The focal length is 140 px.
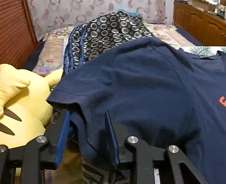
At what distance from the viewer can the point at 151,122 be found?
12.5 centimetres

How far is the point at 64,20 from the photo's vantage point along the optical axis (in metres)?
1.635

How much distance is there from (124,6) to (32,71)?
1.618 metres

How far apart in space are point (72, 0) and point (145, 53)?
179.6cm

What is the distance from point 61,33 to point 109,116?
1143 mm

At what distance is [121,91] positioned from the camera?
0.520 feet

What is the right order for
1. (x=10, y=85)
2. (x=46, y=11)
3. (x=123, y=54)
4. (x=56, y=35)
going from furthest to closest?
(x=46, y=11)
(x=56, y=35)
(x=10, y=85)
(x=123, y=54)

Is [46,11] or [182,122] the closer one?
[182,122]

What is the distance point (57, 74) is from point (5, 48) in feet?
1.276

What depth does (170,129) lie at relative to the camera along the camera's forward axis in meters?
0.122

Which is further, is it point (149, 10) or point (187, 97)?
point (149, 10)

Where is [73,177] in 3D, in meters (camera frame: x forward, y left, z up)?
(0.325, 0.098, -0.244)

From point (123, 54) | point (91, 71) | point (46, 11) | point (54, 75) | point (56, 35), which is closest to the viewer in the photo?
point (91, 71)

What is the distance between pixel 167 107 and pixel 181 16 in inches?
84.96

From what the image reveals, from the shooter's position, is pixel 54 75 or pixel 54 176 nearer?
pixel 54 176

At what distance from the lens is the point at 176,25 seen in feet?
6.175

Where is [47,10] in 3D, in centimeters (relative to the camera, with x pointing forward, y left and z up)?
(148.3, 84.9, 110.8)

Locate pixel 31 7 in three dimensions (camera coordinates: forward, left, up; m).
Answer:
(1.386, 1.080, 1.160)

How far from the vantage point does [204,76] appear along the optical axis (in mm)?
253

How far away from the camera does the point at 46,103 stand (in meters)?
0.410

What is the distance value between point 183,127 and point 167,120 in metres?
0.021

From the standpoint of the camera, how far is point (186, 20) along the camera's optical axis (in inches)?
62.75

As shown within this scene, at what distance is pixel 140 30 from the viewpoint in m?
0.264
